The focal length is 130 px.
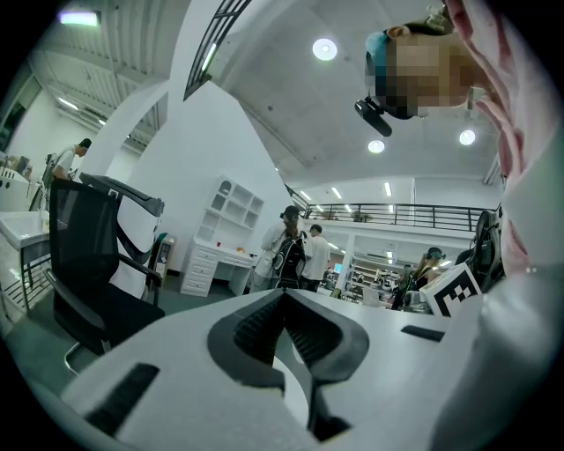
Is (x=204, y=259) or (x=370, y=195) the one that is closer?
(x=204, y=259)

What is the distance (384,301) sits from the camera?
2.985 metres

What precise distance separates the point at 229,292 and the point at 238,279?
287 mm

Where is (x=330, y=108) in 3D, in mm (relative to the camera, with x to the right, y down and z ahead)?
(1695, -4019, 3581)

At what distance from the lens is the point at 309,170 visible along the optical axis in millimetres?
6607

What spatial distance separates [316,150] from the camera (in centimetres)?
561.1

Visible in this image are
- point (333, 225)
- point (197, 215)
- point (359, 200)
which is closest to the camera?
point (197, 215)

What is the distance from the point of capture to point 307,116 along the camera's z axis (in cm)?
424.0

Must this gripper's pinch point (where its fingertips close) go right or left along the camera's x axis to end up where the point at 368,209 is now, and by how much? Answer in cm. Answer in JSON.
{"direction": "right", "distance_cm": 346.3}

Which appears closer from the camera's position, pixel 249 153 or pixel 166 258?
pixel 166 258

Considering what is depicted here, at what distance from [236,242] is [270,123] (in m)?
5.562

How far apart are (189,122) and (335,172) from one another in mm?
5807

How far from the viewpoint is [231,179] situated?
2.125 metres

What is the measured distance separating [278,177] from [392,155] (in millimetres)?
4698

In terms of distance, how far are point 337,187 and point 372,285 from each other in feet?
15.385

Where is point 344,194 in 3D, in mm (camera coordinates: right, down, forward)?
(3228, -1587, 6448)

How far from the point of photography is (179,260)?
1.820 metres

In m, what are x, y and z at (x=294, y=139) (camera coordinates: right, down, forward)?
(0.599, -3.956, 5.542)

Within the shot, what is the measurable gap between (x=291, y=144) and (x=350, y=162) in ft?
9.488

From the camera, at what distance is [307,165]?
6730 mm

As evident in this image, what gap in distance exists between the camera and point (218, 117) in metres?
1.952

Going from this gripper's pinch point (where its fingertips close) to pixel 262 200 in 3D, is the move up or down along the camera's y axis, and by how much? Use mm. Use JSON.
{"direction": "up", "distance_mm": 536}

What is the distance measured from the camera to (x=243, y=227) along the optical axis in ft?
8.214

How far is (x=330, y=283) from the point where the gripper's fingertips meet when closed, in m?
6.300

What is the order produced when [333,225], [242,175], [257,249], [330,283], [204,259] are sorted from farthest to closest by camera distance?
[330,283] > [333,225] > [257,249] > [242,175] > [204,259]

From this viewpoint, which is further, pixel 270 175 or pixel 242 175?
pixel 270 175

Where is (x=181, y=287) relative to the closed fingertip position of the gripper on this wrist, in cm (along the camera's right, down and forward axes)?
(-134.1, 78.9, 132.6)
